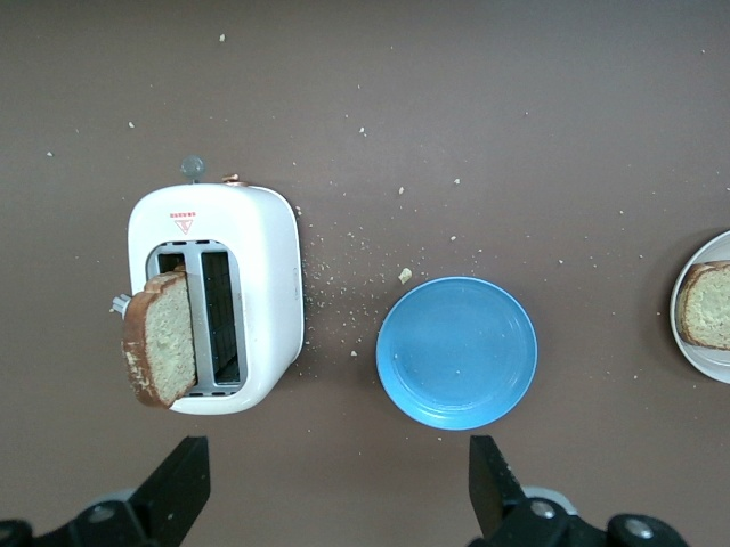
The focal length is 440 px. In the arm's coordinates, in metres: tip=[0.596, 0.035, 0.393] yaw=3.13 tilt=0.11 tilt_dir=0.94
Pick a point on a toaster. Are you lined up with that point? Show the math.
Toaster: at (232, 230)
Going straight down, the gripper lands at: (380, 271)
Gap right in the picture ≈ -0.127 m
Gap up in the picture ≈ 0.065 m
Picture right, in the arm's axes = (cos(yaw), sin(yaw)) = (cos(3.13), sin(3.13)) = (-1.000, 0.012)
Picture up, in the arm's axes = (-sin(yaw), cos(yaw)) = (-0.012, -1.000)
Move = gap right × picture right + gap up × picture up = -0.127 × (-1.000, 0.012) + 0.065 × (-0.012, -1.000) = (0.126, -0.067) m
Target = tip + move = (0.596, 0.035) + (0.126, -0.067) = (0.722, -0.032) m
Length of the move = √(0.126² + (-0.067)²) = 0.143 m
Lined up (within 0.02 m)? 0.143 ≥ 0.02, so no
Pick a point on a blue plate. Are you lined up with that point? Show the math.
Blue plate: at (457, 342)
Going straight down, the gripper lands at: (380, 271)
Gap right in the picture ≈ 0.097 m
Gap up in the picture ≈ -0.091 m
Picture right, in the arm's axes = (cos(yaw), sin(yaw)) = (cos(3.13), sin(3.13)) = (-1.000, 0.012)
Picture up, in the arm's axes = (-sin(yaw), cos(yaw)) = (-0.012, -1.000)
Move = gap right × picture right + gap up × picture up = 0.097 × (-1.000, 0.012) + (-0.091) × (-0.012, -1.000) = (-0.096, 0.092) m
Target = tip + move = (0.596, 0.035) + (-0.096, 0.092) = (0.500, 0.127) m
Length of the move = √((-0.096)² + 0.092²) = 0.133 m
Lined up (within 0.02 m)? 0.133 ≥ 0.02, so no
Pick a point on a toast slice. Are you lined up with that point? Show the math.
Toast slice: at (157, 348)
Going straight down, the gripper lands at: (380, 271)
Gap right in the picture ≈ -0.175 m
Gap up in the picture ≈ -0.026 m
Picture right, in the arm's axes = (cos(yaw), sin(yaw)) = (cos(3.13), sin(3.13)) = (-1.000, 0.012)
Picture up, in the arm's axes = (-sin(yaw), cos(yaw)) = (-0.012, -1.000)
Move = gap right × picture right + gap up × picture up = -0.175 × (-1.000, 0.012) + (-0.026) × (-0.012, -1.000) = (0.175, 0.024) m
Target = tip + move = (0.596, 0.035) + (0.175, 0.024) = (0.771, 0.059) m
Length of the move = √(0.175² + 0.024²) = 0.177 m
Lined up (within 0.02 m)? 0.177 ≥ 0.02, so no
